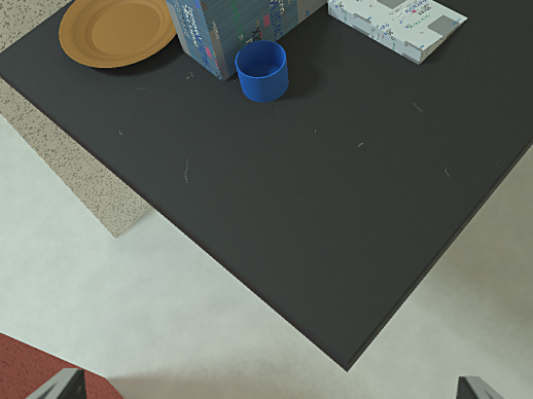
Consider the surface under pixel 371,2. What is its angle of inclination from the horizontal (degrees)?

~12 degrees

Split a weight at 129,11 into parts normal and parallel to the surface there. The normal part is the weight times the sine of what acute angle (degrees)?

~90 degrees

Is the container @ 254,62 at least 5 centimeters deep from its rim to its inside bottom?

Nope

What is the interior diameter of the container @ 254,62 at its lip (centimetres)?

~5 centimeters

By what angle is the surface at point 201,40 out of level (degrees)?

~90 degrees

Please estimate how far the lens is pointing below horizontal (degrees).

~59 degrees

